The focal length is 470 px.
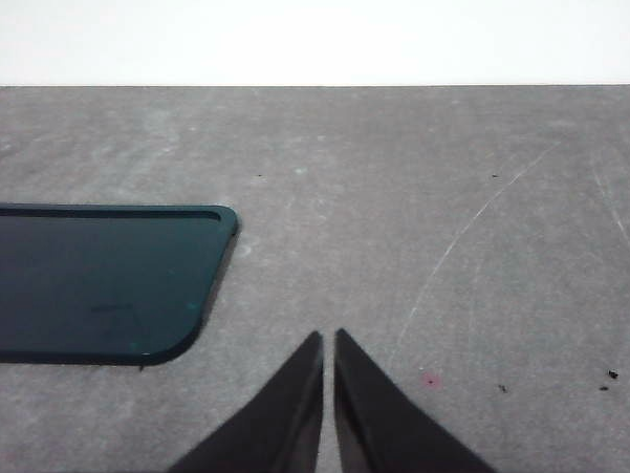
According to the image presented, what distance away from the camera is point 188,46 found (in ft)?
2.152

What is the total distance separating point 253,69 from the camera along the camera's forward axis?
66.6cm

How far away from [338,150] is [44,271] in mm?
288

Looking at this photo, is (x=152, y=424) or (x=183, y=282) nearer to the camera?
(x=152, y=424)

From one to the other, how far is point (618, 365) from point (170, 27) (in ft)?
2.091

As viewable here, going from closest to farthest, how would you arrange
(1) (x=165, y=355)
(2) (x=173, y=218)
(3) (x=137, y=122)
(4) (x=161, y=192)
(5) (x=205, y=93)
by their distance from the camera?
(1) (x=165, y=355)
(2) (x=173, y=218)
(4) (x=161, y=192)
(3) (x=137, y=122)
(5) (x=205, y=93)

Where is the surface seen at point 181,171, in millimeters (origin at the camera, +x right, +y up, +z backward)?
(-129, 63, -461)

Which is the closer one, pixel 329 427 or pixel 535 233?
pixel 329 427

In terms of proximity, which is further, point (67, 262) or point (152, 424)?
point (67, 262)

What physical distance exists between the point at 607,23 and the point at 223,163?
521 millimetres

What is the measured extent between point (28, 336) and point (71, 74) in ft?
1.752

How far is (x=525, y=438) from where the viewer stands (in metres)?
0.221

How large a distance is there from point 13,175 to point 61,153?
55 millimetres

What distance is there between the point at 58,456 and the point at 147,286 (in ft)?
0.381

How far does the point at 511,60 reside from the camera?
631 mm

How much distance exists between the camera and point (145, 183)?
444 millimetres

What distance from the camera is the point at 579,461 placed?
0.690ft

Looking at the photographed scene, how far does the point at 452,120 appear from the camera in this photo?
21.68 inches

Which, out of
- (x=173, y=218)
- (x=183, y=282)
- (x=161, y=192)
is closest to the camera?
(x=183, y=282)

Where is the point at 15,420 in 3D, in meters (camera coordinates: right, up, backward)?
(-0.149, -0.091, -0.240)

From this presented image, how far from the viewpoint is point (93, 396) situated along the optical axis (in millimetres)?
250

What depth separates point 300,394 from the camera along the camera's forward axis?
0.089m

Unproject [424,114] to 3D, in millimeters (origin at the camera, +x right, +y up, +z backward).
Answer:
(132, 148, -569)
